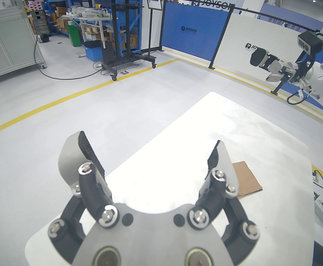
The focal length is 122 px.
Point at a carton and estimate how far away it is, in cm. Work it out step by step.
Position in the image: (245, 179)
Endpoints: (243, 161), (250, 194)
Span in pixels = sqrt((250 - 243)^2 + (194 - 161)^2) = 34 px
True span ≈ 8.8 cm
Distance from the camera = focal length * true span / span in pixels = 122 * 8.8 / 34 = 31.6 cm
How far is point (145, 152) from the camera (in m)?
0.405
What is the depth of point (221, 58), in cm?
260.7
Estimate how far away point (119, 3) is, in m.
1.513
